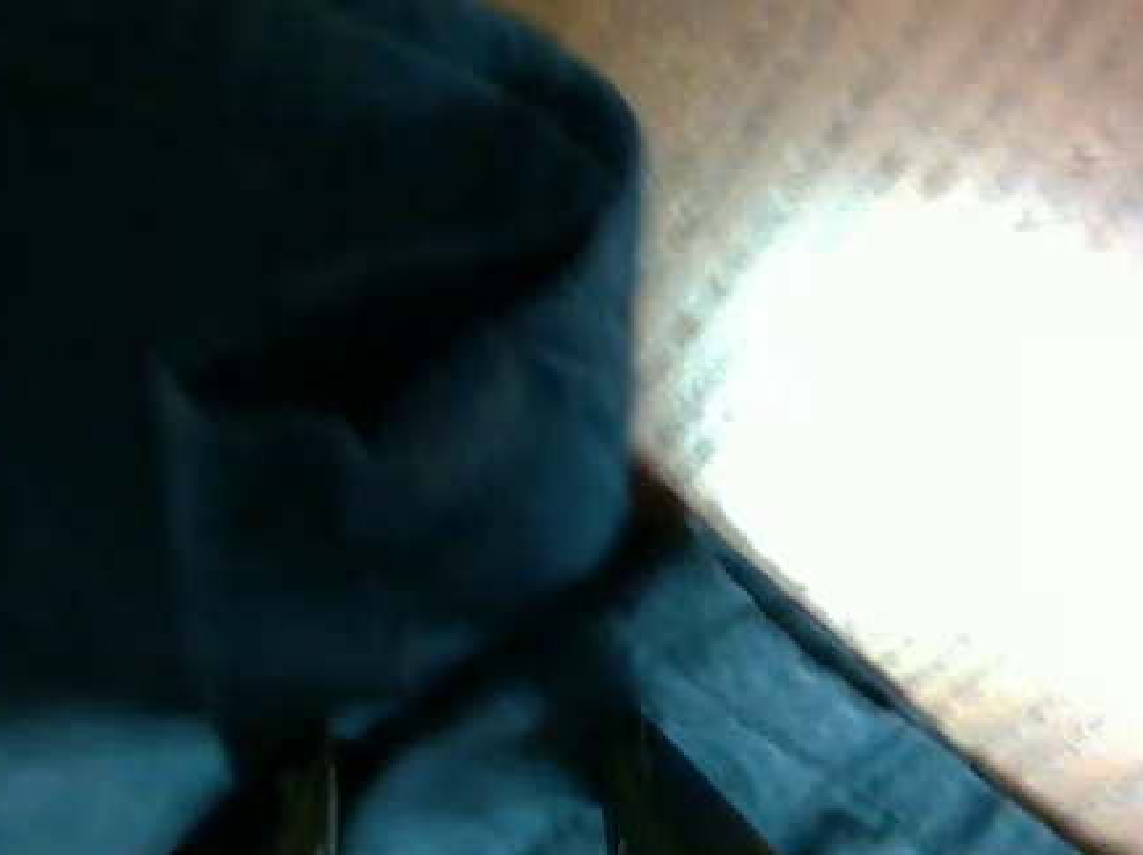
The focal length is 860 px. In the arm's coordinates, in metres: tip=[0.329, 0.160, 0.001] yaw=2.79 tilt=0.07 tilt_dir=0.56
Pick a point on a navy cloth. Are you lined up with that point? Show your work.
Navy cloth: pixel (130, 286)
Going straight down, the gripper lands at: (464, 764)
Error right in the image ≈ -0.030 m
Error up in the image ≈ 0.054 m
Image right, in the arm's axes = (cos(yaw), sin(yaw)) = (cos(2.79), sin(2.79)) = (-0.939, 0.344)
Image up, in the arm's axes = (-sin(yaw), cos(yaw)) = (-0.344, -0.939)
Move = error right * image right + error up * image up = -0.030 * (-0.939, 0.344) + 0.054 * (-0.344, -0.939) = (0.010, -0.061) m
Goal = tip + move = (0.329, 0.160) + (0.010, -0.061) = (0.339, 0.099) m
Length of the move = sqrt(0.010^2 + (-0.061)^2) = 0.062 m
Lined up (within 0.02 m)? 0.062 >= 0.02, so no
